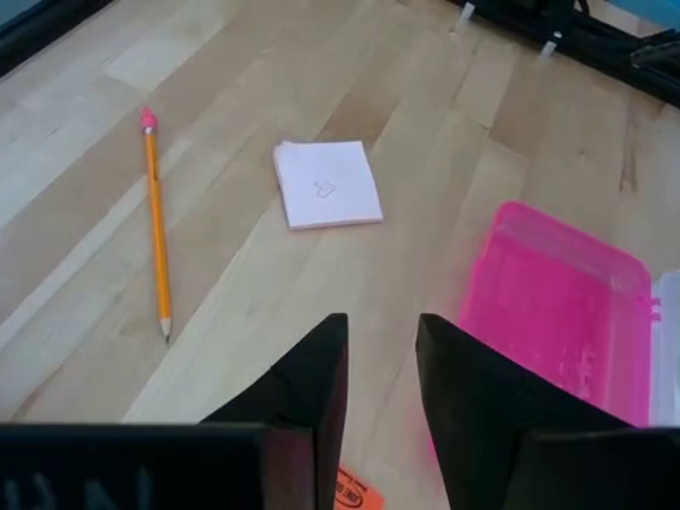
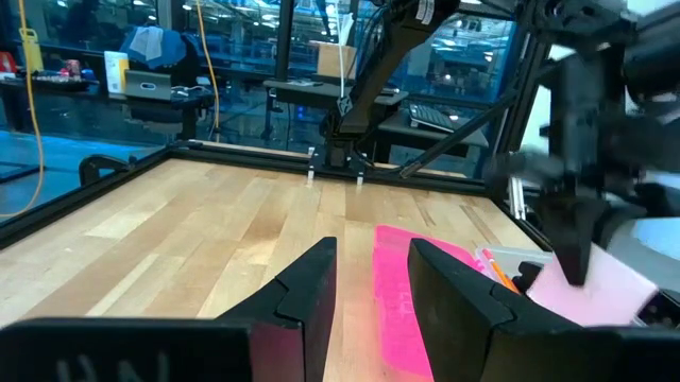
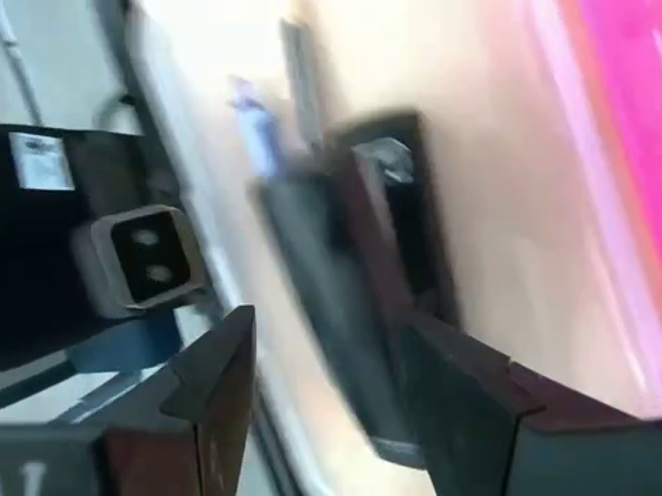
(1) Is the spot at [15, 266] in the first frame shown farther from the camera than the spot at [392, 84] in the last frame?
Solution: yes
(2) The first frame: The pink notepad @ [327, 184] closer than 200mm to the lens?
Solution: no
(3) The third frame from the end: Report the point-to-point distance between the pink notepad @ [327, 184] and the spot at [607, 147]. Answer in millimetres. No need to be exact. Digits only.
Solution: 328
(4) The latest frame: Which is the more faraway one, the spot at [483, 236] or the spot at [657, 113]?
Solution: spot at [483, 236]
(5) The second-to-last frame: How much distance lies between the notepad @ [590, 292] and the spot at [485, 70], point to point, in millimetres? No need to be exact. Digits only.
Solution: 3138
